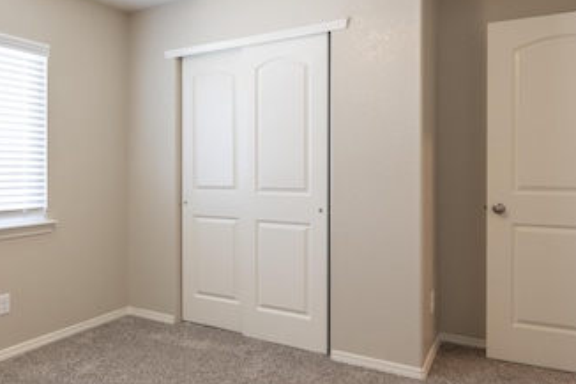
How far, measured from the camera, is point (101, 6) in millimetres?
3504

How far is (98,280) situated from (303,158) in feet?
5.93

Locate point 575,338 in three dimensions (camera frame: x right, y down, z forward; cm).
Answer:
(158, 83, 321)

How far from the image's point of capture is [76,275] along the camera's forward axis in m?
3.37

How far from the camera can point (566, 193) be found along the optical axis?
3204mm

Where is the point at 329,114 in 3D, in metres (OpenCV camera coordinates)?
(0.23, -0.50, 3.18)

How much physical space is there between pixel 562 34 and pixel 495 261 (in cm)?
139

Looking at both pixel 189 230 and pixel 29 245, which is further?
pixel 189 230

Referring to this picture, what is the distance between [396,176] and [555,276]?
1118mm

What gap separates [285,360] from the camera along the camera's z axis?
3114mm

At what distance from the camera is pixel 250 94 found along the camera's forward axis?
3393mm

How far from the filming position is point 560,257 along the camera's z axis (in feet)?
10.6

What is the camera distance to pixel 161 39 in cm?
365

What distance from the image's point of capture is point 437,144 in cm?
358

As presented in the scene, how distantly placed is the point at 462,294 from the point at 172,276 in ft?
6.69

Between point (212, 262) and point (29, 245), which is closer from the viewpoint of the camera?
point (29, 245)

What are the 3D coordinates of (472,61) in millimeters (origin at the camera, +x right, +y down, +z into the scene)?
(1178, -878, 3509)

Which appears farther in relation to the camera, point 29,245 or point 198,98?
point 198,98

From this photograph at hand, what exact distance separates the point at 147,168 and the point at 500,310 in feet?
8.47

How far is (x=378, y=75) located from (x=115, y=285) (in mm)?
2497

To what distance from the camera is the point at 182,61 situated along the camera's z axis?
3.65 metres
